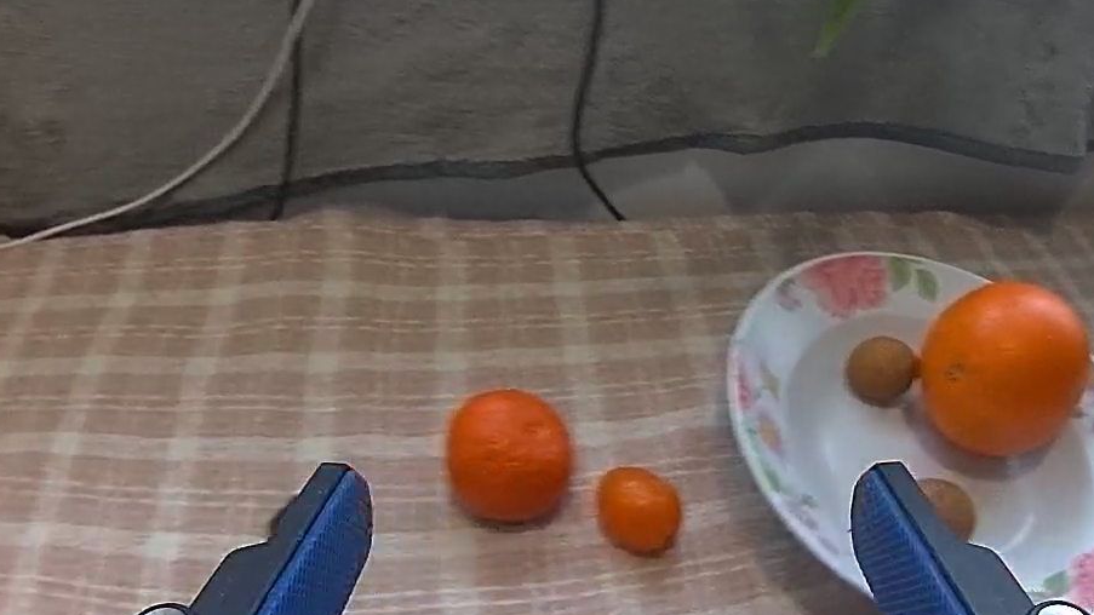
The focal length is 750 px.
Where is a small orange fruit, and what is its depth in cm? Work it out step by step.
Pixel: (508, 449)
Endpoints: (509, 389), (509, 523)
Span in pixels = 523 - 389 = 134 px
Physical span ≈ 4.1 cm
Depth = focal length × physical span / span in pixels = 750 × 4.1 / 134 = 22.9 cm
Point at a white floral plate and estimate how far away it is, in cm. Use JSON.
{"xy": [1053, 519], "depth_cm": 23.5}
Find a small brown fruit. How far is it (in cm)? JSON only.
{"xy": [878, 373], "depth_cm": 27.2}
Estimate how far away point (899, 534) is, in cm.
9.6
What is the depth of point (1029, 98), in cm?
35.2
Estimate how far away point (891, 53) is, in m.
0.35
